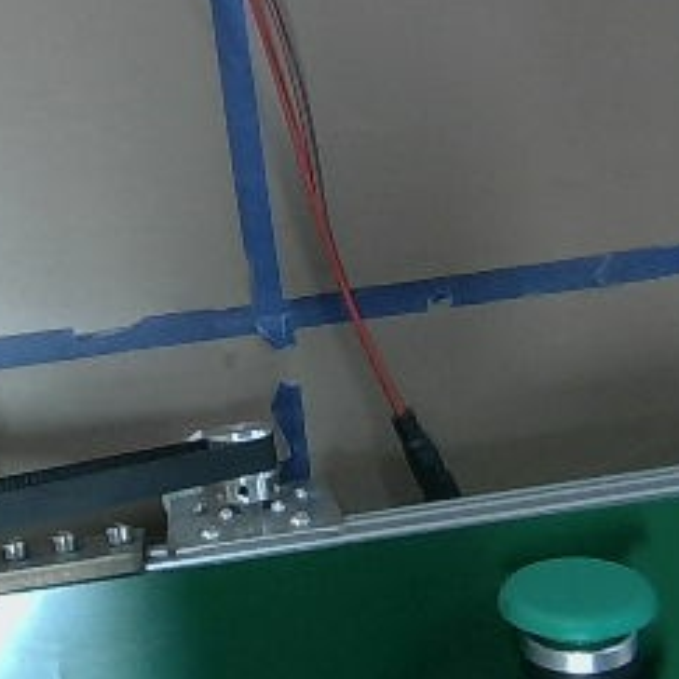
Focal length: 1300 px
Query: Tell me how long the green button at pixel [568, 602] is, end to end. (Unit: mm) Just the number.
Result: 38
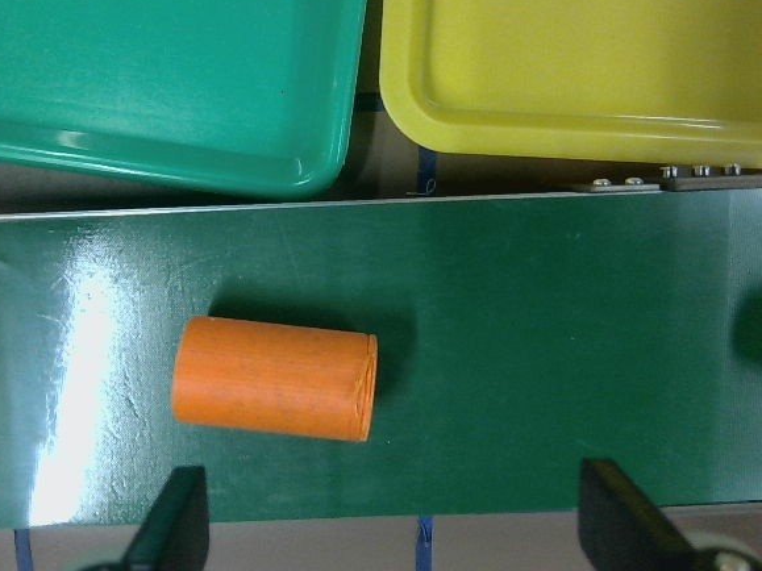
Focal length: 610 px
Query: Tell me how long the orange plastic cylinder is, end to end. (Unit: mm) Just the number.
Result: 82
